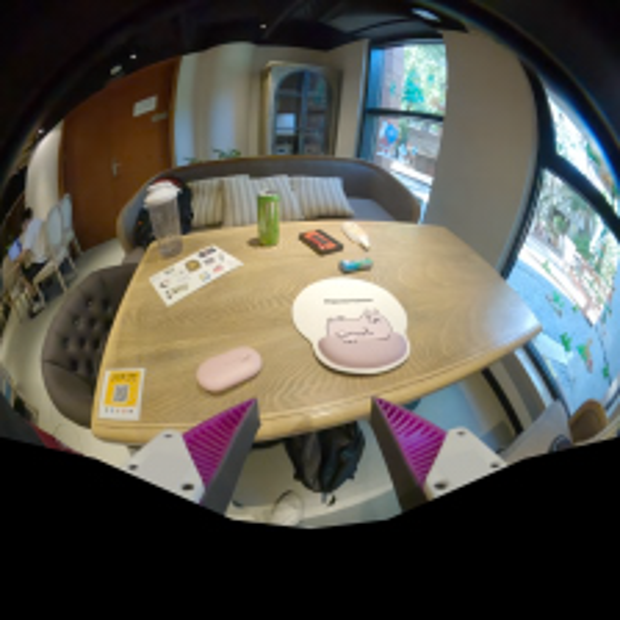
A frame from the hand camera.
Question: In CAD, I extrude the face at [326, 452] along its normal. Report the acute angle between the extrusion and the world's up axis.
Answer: 48°

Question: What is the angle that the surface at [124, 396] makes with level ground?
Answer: 1°

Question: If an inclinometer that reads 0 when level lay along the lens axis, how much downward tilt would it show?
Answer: 44°

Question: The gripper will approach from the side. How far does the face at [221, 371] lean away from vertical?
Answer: 89°

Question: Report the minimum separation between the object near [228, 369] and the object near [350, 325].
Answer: 3 inches

